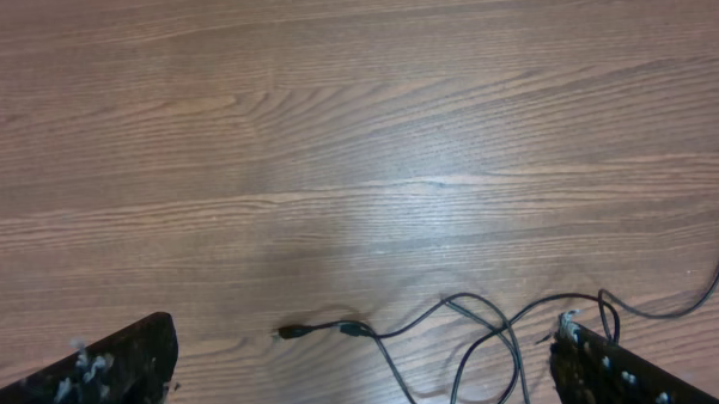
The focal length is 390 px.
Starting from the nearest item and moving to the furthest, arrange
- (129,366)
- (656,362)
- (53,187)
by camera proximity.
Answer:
(129,366), (656,362), (53,187)

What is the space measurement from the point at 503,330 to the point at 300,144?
320 millimetres

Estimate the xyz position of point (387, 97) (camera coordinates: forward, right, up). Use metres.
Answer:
(0.471, 0.034, 0.127)

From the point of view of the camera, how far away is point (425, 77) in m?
0.473

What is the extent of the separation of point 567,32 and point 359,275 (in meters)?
0.397

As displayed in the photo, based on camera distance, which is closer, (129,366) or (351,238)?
(129,366)

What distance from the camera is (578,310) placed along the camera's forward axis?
0.445 metres

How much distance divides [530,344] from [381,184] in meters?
0.254

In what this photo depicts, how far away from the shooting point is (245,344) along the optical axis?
44.7 centimetres

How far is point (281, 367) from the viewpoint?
17.48 inches

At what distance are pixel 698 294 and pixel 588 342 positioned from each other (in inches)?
20.19

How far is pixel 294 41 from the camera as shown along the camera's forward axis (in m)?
0.480

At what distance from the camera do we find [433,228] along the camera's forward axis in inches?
17.92

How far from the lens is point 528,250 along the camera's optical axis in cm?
45.1

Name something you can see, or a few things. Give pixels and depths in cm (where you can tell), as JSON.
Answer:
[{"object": "plug", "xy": [292, 332], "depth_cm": 44.1}, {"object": "cables", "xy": [498, 330]}]

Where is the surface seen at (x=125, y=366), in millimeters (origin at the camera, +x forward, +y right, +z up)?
(77, -46, -32)

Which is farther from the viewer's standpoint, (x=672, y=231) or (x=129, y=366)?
(x=672, y=231)

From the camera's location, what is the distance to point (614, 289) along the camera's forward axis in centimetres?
44.6
